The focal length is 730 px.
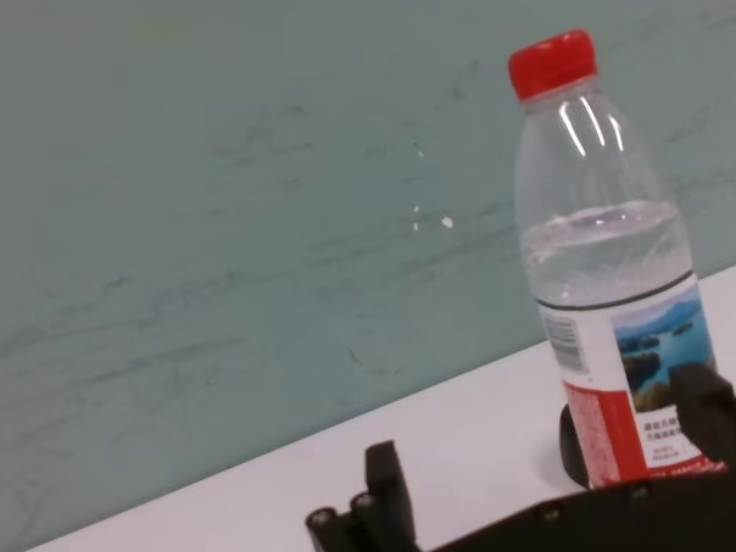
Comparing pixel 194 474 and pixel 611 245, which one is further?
pixel 194 474

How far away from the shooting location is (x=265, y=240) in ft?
1.793

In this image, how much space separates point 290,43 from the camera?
1.745ft

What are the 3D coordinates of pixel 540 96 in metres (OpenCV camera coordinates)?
(0.067, -0.069, 0.286)

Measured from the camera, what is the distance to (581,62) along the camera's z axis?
0.278 m

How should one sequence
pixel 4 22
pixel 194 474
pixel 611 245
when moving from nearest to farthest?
pixel 611 245
pixel 4 22
pixel 194 474

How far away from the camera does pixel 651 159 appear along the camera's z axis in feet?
2.040

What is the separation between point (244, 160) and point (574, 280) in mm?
313

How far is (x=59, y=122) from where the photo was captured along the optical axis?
1.640 feet

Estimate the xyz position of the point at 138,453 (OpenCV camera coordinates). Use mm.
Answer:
(-170, 132, 543)

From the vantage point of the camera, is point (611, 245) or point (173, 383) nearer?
point (611, 245)

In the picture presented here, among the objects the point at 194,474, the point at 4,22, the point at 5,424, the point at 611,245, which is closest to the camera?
the point at 611,245

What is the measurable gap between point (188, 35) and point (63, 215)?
150 mm

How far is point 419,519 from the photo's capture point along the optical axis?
41.3 centimetres

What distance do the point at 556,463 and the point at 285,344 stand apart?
226 mm

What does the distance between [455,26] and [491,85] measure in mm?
53

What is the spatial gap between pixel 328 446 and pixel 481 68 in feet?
1.023

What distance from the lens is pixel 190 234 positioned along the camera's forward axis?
0.532 m

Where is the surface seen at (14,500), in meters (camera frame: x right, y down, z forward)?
(-0.252, 0.160, 0.525)

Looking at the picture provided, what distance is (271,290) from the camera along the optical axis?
55.2 cm

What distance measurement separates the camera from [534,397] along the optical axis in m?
0.519

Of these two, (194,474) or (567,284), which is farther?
(194,474)

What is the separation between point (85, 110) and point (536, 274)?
34.8 centimetres
